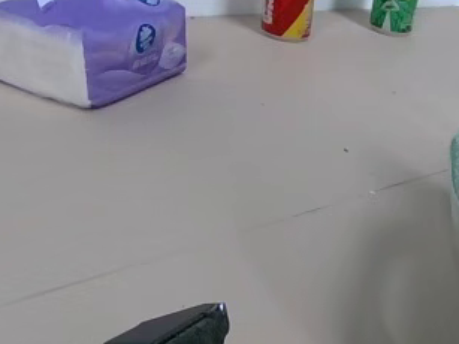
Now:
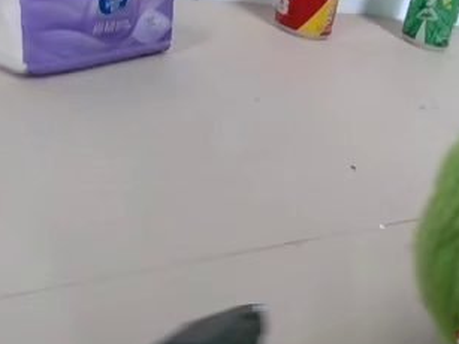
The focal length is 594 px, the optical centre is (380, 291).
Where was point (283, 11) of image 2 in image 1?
[268, 21]
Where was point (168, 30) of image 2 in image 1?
[183, 55]
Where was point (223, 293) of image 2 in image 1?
[270, 247]
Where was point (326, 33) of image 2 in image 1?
[306, 35]
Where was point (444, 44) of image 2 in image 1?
[408, 29]
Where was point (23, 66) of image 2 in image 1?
[87, 102]
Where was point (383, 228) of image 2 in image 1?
[371, 192]
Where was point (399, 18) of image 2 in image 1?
[366, 9]
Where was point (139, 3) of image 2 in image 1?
[162, 39]
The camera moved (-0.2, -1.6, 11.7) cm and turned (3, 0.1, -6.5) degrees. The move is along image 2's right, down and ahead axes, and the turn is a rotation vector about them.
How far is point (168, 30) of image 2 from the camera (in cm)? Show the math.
Match in image 1: (183, 55)
Lens distortion: small
Corrected for the turn = (183, 55) rotated by (-3, -0.1, 6.5) degrees = (212, 70)
Shift in x = 212 - 168 = 44 px
Pixels from centre = 212 - 380 = -168 px
Depth = (focal length * move right - pixels from centre * move ahead) / shift = (594 * (-0.2) - (-168) * 11.7) / 44 = (-118.8 - (-1965.6)) / 44 = 1846.8 / 44 = 42.0 cm
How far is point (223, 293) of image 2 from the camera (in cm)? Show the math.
Match in image 1: (270, 247)
Lens distortion: small
Corrected for the turn = (270, 247) rotated by (-3, -0.1, 6.5) degrees = (273, 266)
Shift in x = 273 - 223 = 50 px
Pixels from centre = 273 - 380 = -107 px
Depth = (focal length * move right - pixels from centre * move ahead) / shift = (594 * (-0.2) - (-107) * 11.7) / 50 = (-118.8 - (-1251.9)) / 50 = 1133.1 / 50 = 22.7 cm
